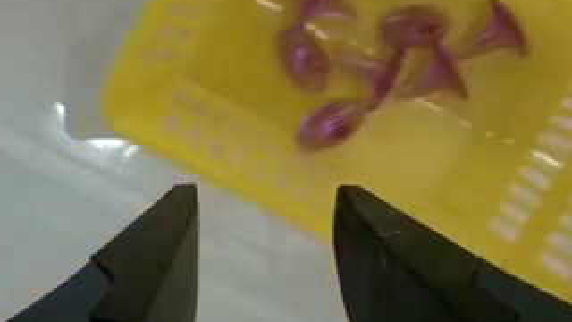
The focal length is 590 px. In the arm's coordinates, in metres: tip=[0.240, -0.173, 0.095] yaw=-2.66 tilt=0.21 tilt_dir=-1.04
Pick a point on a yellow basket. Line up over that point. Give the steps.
Yellow basket: at (192, 70)
Where the gripper would land: (263, 145)
Error right in the image ≈ -0.023 m
Error up in the image ≈ 0.022 m
Image right, in the arm's axes = (cos(yaw), sin(yaw)) = (cos(-2.66), sin(-2.66)) = (-0.886, -0.463)
Image up, in the arm's axes = (-sin(yaw), cos(yaw)) = (0.463, -0.886)
Move = error right * image right + error up * image up = -0.023 * (-0.886, -0.463) + 0.022 * (0.463, -0.886) = (0.031, -0.009) m
New position = tip + move = (0.240, -0.173) + (0.031, -0.009) = (0.271, -0.182) m
Distance to move = sqrt(0.031^2 + (-0.009)^2) = 0.032 m
Lined up before the move (within 0.02 m)? 0.032 >= 0.02, so no
